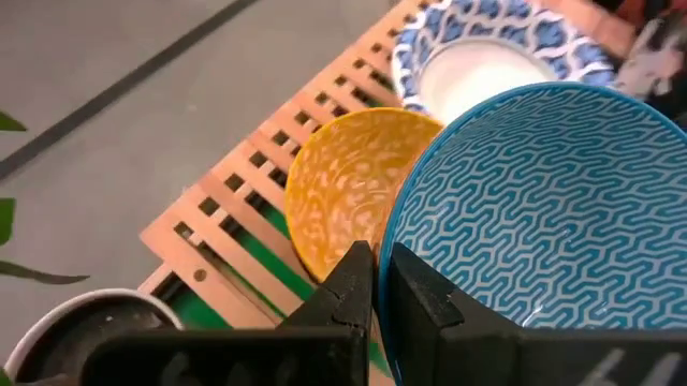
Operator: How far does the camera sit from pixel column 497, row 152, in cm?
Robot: 13.3 cm
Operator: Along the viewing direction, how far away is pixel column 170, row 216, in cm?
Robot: 26.2 cm
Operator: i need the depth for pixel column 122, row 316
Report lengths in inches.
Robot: 11.0 in
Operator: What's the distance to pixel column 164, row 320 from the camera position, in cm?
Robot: 28.6 cm
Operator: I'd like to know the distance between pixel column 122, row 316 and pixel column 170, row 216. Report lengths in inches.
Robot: 3.9 in
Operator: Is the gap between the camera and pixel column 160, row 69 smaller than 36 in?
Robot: No
